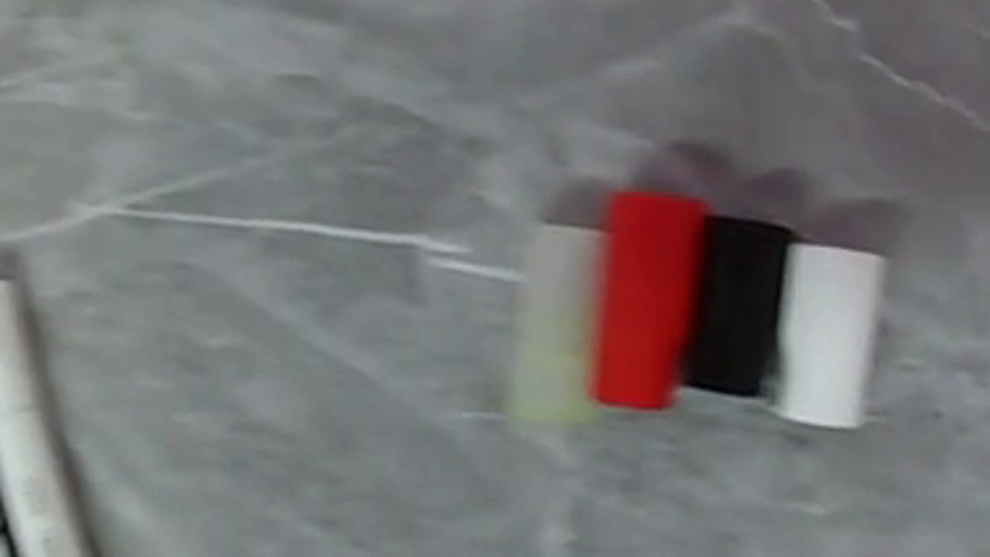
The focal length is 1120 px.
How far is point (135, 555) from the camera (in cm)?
23.7
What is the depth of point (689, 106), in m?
0.210
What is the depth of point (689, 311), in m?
0.199
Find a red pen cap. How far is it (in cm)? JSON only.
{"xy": [652, 227], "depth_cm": 19.8}
